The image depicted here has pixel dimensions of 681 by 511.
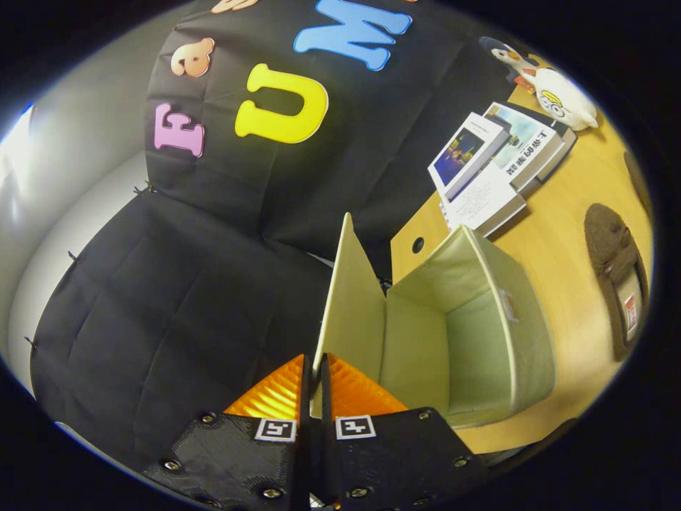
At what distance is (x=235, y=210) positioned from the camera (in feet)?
3.128

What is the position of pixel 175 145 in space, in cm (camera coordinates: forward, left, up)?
(70.9, 68.9, 56.2)

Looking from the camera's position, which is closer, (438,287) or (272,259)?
(438,287)

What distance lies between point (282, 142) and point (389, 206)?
459mm

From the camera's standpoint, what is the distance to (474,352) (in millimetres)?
296

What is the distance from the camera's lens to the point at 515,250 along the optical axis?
0.337 meters

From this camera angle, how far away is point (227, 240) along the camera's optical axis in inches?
35.37

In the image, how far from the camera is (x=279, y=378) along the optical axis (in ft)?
0.333

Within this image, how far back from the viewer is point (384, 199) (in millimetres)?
807

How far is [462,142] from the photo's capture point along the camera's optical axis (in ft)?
1.442

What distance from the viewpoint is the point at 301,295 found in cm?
91.2

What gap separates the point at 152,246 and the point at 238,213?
16.58 inches

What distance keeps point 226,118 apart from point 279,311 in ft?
2.818

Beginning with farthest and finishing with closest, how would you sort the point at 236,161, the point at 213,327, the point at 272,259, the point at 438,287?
the point at 272,259 > the point at 236,161 > the point at 213,327 > the point at 438,287

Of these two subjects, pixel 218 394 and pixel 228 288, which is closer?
pixel 218 394

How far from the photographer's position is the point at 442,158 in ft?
1.693

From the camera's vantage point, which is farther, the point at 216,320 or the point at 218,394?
the point at 216,320

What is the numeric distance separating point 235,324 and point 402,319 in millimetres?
597

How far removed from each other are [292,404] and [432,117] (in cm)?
78.5

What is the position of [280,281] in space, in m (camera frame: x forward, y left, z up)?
(0.908, 0.240, -0.119)

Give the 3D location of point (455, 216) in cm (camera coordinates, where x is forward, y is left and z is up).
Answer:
(44.0, -24.2, 9.5)

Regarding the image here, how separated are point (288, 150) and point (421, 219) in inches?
20.53

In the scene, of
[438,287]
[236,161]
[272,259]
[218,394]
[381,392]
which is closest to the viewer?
[381,392]
